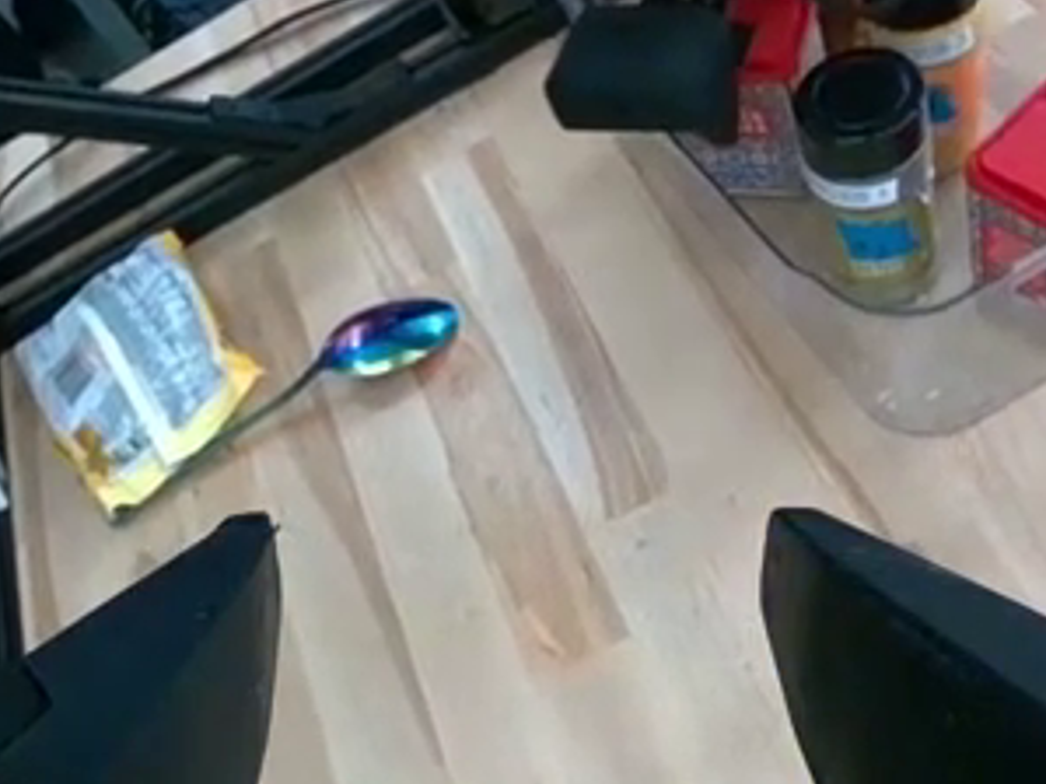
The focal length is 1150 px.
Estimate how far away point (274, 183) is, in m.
0.649
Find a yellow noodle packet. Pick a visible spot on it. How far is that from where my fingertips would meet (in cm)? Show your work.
Where the fingertips would meet: at (549, 575), depth ≈ 10.9 cm
Yellow noodle packet: at (138, 372), depth ≈ 57.2 cm
Ahead = object depth − fingertip depth = 57.2 − 10.9 = 46.3 cm
Right of the fingertips ≈ -16.1 cm
Down from the fingertips ≈ -2.3 cm
Distance = √(ahead² + right² + down²) = √(46.3² + (-16.1)² + (-2.3)²) = 49.1 cm
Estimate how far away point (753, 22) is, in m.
0.439
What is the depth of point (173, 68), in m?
0.755
